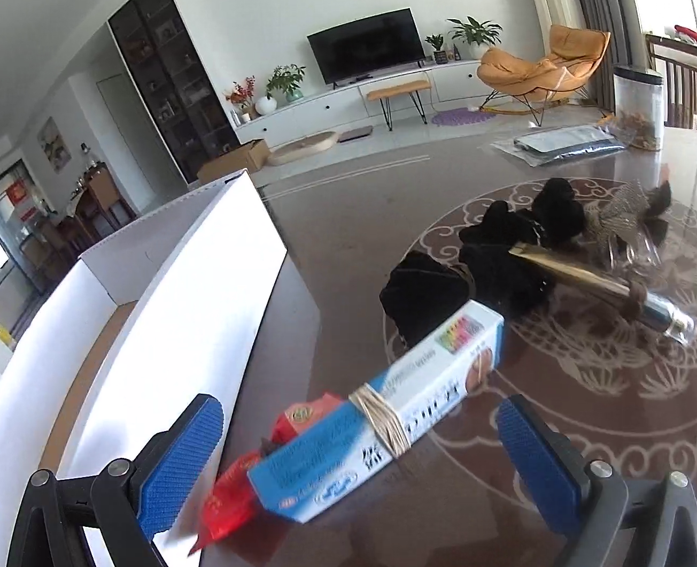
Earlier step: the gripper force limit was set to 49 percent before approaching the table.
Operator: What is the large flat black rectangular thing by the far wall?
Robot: A television
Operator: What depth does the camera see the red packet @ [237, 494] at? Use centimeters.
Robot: Roughly 13.8 cm
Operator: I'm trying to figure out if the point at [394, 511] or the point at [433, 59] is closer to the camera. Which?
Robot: The point at [394, 511]
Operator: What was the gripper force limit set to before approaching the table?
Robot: 49 percent
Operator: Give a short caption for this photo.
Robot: Gripper over a cluttered living-room table
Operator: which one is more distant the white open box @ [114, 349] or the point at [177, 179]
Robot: The point at [177, 179]
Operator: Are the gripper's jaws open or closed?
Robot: Open
